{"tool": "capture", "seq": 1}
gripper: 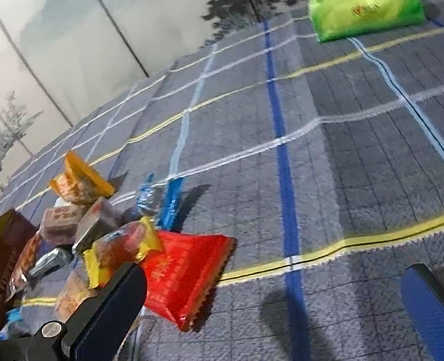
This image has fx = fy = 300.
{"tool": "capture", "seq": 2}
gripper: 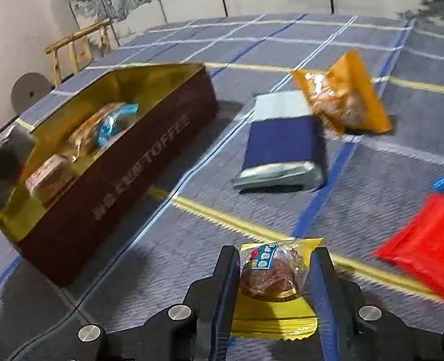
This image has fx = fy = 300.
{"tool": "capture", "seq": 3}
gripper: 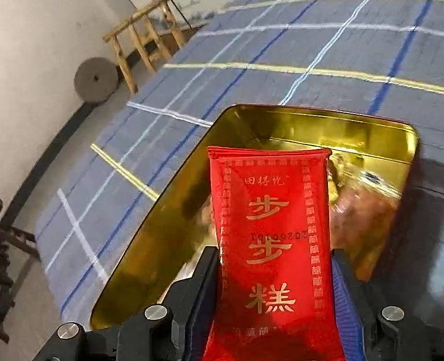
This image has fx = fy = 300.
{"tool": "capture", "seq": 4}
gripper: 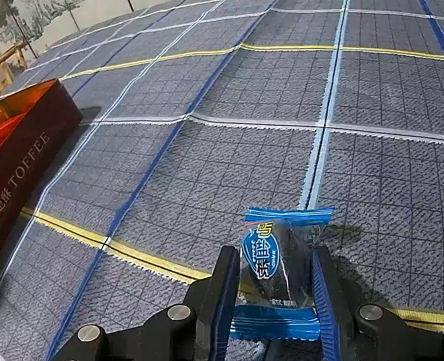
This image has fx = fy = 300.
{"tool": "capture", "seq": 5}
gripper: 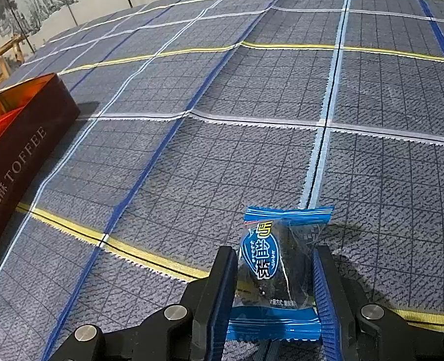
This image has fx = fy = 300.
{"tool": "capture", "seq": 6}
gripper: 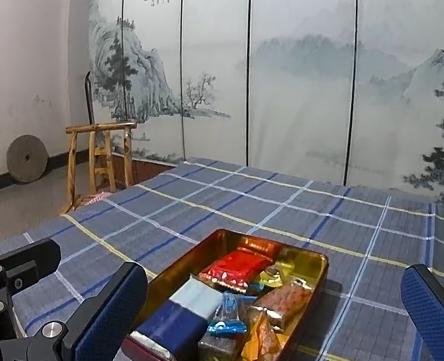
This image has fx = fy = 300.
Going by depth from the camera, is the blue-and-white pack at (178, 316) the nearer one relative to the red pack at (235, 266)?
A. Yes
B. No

A

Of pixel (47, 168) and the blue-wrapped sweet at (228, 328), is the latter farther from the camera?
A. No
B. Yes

A

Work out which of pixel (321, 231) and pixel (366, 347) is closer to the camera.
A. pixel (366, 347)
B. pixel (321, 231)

A

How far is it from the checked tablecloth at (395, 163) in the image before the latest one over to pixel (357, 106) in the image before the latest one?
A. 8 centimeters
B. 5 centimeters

B

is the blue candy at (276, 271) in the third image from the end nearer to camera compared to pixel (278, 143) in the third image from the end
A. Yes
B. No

A

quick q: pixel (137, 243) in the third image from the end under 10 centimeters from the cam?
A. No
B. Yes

A

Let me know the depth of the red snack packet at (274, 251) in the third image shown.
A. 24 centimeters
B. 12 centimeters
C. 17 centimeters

B

